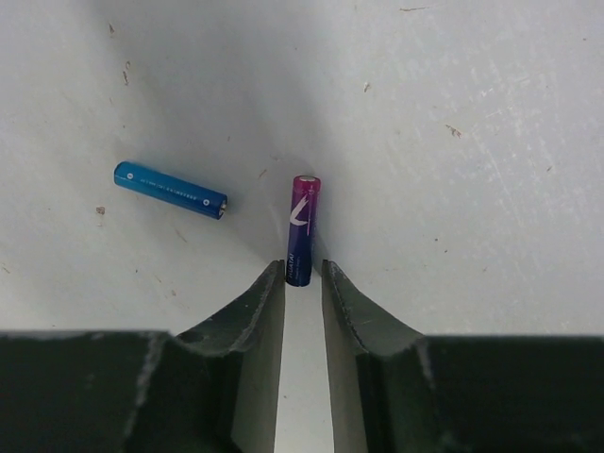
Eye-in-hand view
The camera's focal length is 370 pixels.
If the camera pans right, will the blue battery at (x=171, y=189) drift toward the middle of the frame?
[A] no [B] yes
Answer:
[A] no
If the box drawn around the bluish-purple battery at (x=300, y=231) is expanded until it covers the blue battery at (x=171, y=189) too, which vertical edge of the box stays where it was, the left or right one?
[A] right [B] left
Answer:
[A] right
